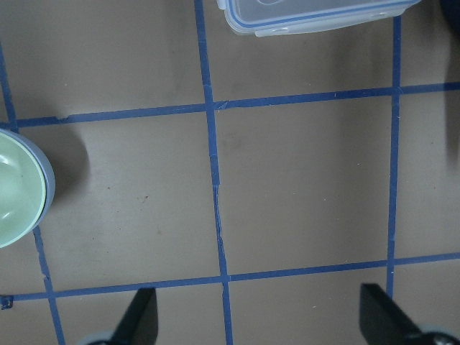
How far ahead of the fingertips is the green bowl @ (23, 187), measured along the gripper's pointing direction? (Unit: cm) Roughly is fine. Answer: Approx. 27 cm.
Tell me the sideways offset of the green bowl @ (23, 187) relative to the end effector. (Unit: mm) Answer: 278 mm left.
